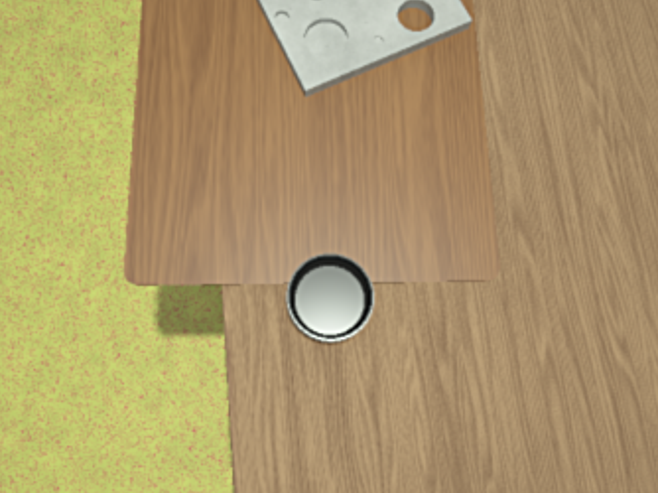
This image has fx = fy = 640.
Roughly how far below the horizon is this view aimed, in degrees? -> 77 degrees
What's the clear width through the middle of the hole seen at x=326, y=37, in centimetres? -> 5.0 centimetres
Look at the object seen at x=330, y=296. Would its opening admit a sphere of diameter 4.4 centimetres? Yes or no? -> yes
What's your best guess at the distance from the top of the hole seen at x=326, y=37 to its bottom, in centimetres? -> 0.9 centimetres
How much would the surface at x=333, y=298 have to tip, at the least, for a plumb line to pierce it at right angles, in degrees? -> 0 degrees
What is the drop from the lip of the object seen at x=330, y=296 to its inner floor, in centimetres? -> 2.4 centimetres
